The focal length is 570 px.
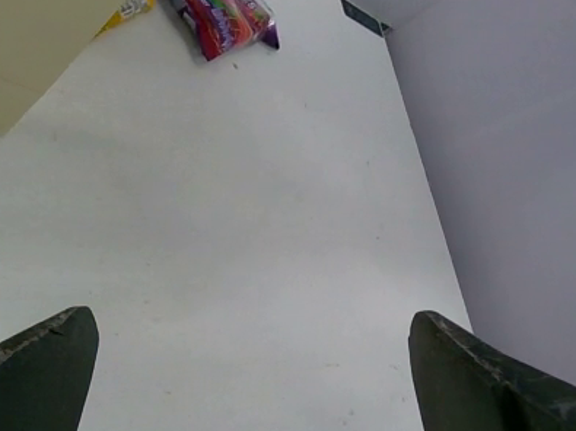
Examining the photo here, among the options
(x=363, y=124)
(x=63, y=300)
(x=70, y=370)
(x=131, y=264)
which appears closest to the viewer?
(x=70, y=370)

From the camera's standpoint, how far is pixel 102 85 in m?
0.471

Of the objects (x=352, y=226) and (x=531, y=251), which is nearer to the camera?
(x=352, y=226)

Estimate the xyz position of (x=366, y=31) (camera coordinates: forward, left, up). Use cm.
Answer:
(92.1, -12.2, 28.7)

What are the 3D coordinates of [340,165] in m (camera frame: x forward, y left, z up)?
(0.709, -0.064, 0.060)

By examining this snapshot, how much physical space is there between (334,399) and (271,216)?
189 millimetres

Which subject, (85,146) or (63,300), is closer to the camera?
(63,300)

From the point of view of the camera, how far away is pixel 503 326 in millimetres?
851

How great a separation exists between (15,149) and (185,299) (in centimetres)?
16.7

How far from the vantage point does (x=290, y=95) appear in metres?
0.681

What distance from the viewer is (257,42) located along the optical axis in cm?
66.8

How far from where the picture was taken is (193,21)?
560 millimetres

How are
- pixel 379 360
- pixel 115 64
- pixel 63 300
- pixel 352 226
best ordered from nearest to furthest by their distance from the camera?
pixel 63 300 < pixel 115 64 < pixel 379 360 < pixel 352 226

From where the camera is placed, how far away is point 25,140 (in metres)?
0.399

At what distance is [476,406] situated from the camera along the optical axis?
0.098m

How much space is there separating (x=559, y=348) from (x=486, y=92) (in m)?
0.398

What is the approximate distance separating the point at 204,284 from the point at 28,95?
200 millimetres

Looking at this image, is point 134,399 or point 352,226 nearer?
point 134,399

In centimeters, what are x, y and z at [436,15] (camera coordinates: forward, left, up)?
(97.0, -24.4, 32.8)

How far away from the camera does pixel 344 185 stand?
700 millimetres

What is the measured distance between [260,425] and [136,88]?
305 millimetres

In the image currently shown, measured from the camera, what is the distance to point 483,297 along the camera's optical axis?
874 mm

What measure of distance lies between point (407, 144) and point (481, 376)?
2.652 feet
